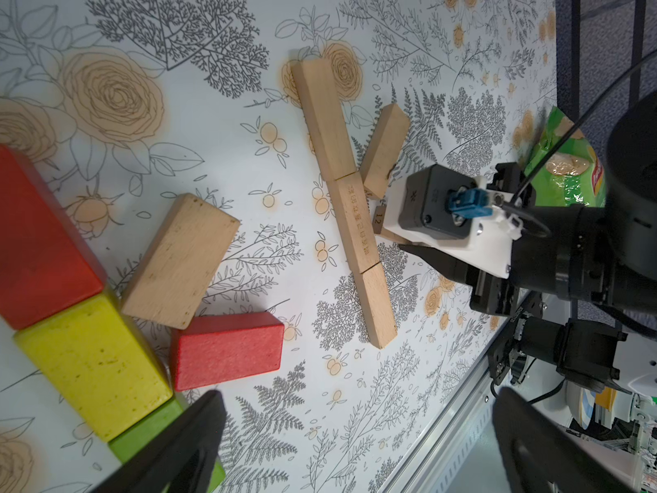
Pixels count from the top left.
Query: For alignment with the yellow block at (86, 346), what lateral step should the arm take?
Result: 114mm to the left
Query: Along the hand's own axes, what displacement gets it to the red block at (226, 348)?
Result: 72mm to the left / 29mm down / 51mm forward
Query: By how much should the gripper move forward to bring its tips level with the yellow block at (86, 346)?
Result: 24mm
